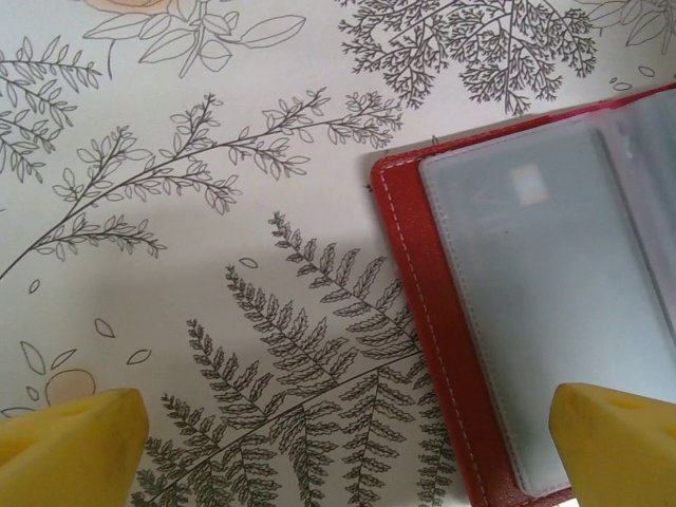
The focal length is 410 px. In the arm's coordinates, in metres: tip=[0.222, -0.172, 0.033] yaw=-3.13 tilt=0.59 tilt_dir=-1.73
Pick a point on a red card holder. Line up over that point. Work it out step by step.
Red card holder: at (461, 386)
Going straight down, the gripper lands at: (340, 386)
Offset right in the picture ≈ 0.033 m
Offset up in the picture ≈ 0.000 m
Picture right, in the arm's axes = (cos(yaw), sin(yaw)) = (cos(-3.13), sin(-3.13)) = (-1.000, -0.012)
Picture up, in the arm's axes = (-sin(yaw), cos(yaw)) = (0.012, -1.000)
Move = offset right · picture right + offset up · picture up = 0.033 · (-1.000, -0.012) + 0.000 · (0.012, -1.000) = (-0.033, 0.000) m
New position = tip + move = (0.222, -0.172) + (-0.033, 0.000) = (0.189, -0.172) m
Length of the move = √((-0.033)² + 0.000²) = 0.033 m
Lined up before the move (within 0.02 m)? 0.033 ≥ 0.02, so no
